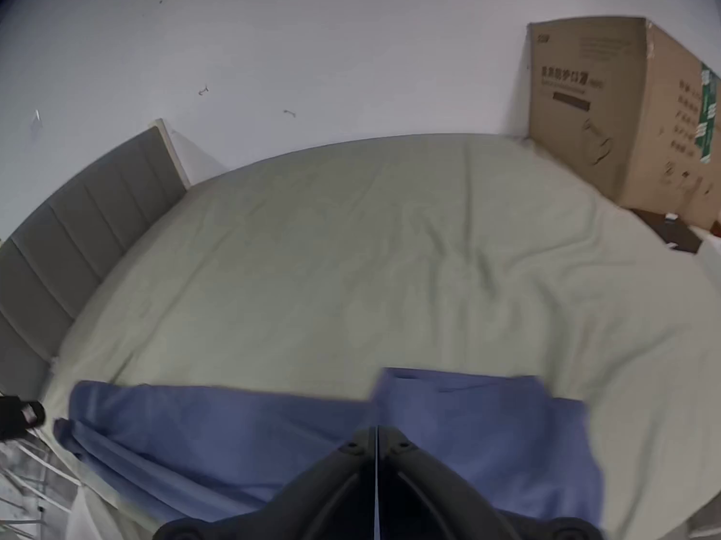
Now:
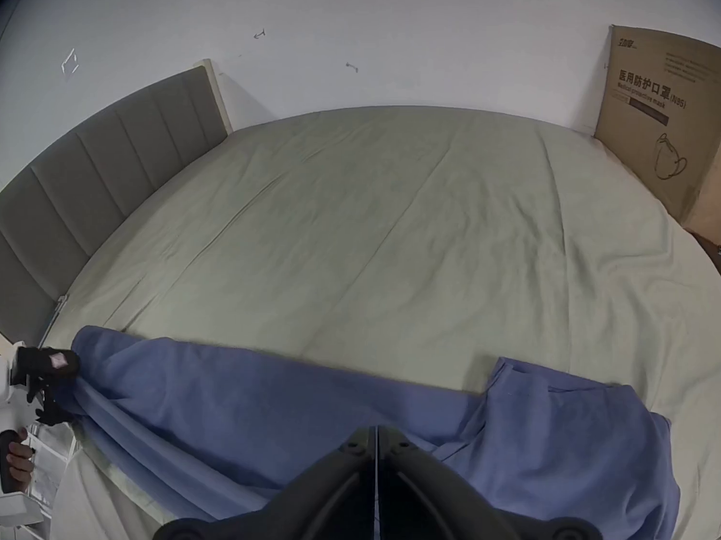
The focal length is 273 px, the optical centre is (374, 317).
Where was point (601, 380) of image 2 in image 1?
[501, 372]
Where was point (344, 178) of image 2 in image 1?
[280, 228]
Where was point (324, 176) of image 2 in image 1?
[264, 228]
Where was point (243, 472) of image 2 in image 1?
[208, 475]
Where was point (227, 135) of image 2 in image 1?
[186, 191]
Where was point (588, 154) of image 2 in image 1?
[516, 157]
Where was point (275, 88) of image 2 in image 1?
[224, 141]
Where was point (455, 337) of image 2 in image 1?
[360, 354]
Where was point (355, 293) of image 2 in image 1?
[283, 330]
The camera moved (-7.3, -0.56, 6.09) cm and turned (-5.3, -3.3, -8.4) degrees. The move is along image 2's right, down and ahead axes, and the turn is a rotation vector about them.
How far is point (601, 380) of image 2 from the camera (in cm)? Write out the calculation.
In image 1: (501, 372)
Lens distortion: too large to triangulate
Depth by eye ≈ 18.9 cm
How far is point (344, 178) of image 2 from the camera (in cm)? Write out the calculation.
In image 1: (280, 228)
Lens distortion: too large to triangulate
Depth by eye ≈ 42.5 cm
